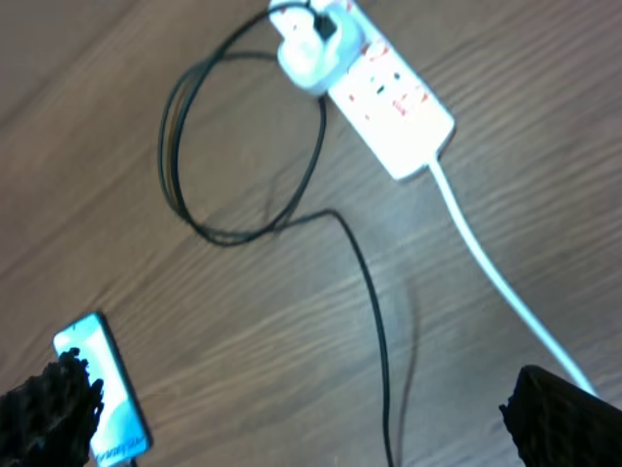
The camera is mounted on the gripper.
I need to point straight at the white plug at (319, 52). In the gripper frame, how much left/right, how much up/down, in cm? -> right 0.4 cm / up 6.2 cm
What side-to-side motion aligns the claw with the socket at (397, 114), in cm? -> right 6.8 cm
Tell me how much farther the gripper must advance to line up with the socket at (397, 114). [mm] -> 282 mm
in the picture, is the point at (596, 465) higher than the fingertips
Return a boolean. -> false
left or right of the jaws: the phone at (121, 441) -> left
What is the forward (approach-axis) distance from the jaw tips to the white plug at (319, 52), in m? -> 0.291 m
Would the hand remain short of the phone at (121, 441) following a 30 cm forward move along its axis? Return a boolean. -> false
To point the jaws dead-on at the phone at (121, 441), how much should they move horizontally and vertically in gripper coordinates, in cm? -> left 20.3 cm / down 31.4 cm
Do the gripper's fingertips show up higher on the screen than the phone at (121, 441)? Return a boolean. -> true
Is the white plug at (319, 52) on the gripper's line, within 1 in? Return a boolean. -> false
